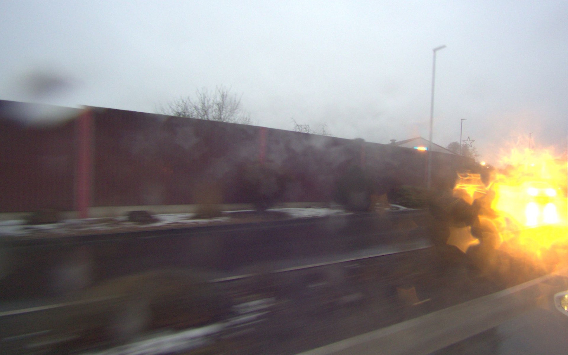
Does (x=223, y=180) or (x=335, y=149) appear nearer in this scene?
(x=223, y=180)

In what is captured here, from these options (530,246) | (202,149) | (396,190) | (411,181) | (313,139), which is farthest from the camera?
(411,181)

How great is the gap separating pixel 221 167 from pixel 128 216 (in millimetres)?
3836

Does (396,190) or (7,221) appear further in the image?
(396,190)

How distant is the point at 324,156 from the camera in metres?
13.8

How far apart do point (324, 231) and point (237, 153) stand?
553cm

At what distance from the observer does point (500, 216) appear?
4537 millimetres

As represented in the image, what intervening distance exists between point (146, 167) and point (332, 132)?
819 cm

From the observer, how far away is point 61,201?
28.5 feet

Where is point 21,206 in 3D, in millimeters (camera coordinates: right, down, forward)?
(-7509, 748, 8267)

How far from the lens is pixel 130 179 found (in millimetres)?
9569

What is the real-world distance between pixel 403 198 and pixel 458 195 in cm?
1076

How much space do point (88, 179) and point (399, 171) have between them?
15.1 m

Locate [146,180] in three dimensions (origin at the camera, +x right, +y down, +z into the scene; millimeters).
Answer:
(-4697, 38, 9803)

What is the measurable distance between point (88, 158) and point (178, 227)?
12.6 ft

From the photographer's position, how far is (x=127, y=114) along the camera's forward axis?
938 centimetres

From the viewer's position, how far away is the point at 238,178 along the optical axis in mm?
11221

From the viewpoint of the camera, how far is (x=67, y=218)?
864cm

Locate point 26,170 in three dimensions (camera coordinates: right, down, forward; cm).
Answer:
(-741, -24, 831)

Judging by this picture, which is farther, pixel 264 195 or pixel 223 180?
pixel 223 180

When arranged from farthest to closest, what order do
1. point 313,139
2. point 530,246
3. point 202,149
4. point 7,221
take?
point 313,139
point 202,149
point 7,221
point 530,246

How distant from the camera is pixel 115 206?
30.8 ft

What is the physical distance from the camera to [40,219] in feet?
25.5
